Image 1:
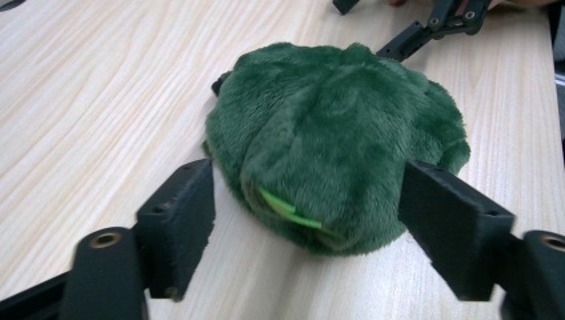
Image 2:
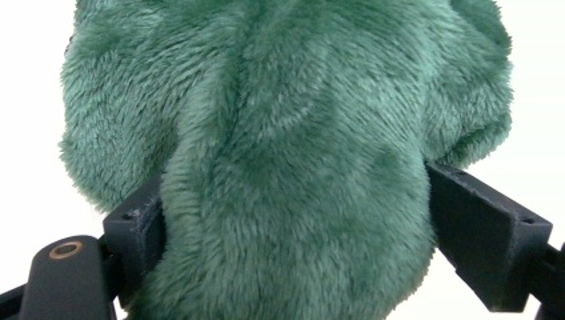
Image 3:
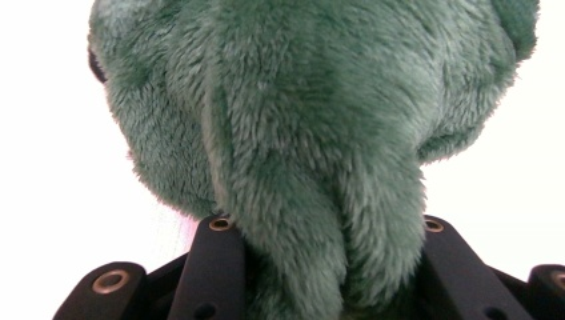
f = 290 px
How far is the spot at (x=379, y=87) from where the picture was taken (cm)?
6.7 centimeters.
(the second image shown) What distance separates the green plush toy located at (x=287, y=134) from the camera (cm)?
7.2 centimeters.
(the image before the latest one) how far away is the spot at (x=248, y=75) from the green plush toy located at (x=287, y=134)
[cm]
1.9 centimeters.
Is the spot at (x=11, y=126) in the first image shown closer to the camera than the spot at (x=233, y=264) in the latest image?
No.
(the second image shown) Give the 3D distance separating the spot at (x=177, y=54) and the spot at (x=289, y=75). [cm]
3.1 centimeters.
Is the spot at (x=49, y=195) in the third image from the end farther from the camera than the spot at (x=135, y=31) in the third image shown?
Yes.
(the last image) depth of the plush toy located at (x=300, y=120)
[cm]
6.8 centimeters.
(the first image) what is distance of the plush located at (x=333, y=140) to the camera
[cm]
13.7 centimeters.
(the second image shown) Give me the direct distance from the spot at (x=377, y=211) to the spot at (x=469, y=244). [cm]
2.6 centimeters.
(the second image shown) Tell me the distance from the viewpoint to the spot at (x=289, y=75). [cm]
7.3 centimeters.
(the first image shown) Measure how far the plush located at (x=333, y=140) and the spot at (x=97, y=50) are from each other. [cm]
23.8 centimeters.
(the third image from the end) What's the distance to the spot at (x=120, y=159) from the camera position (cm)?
20.5 centimeters.
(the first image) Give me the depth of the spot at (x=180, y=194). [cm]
7.6 centimeters.
